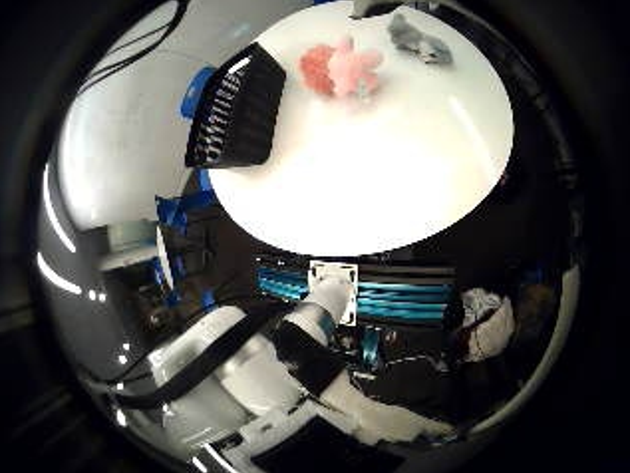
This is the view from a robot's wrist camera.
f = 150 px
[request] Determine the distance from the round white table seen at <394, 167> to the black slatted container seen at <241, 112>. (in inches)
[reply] About 12.7 in.
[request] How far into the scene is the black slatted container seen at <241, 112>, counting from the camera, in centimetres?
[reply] About 22.9 cm.
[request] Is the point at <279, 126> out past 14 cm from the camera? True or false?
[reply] True.
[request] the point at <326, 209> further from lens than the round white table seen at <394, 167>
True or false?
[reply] True.
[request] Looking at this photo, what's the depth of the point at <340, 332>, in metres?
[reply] About 0.604 m.
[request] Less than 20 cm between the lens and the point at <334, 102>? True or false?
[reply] False.
